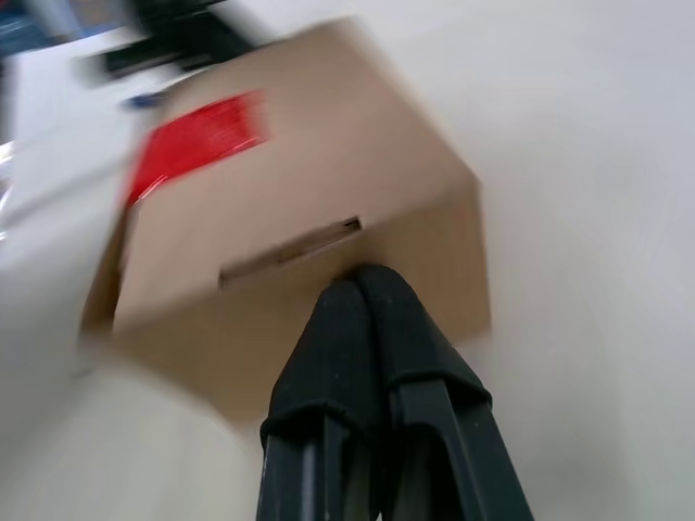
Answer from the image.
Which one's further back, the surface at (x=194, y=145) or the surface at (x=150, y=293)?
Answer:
surface at (x=194, y=145)
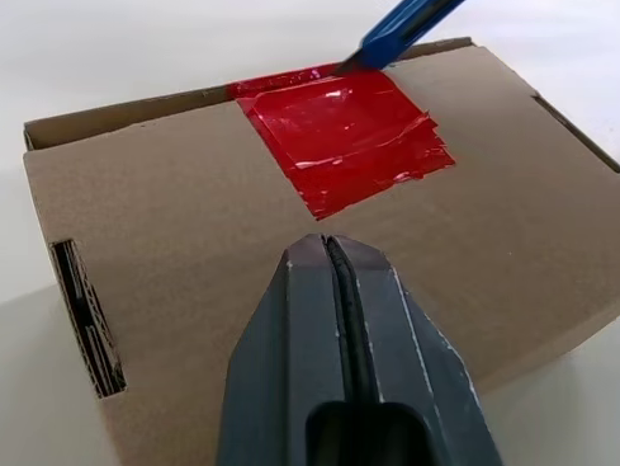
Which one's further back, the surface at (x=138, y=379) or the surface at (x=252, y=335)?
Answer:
surface at (x=138, y=379)
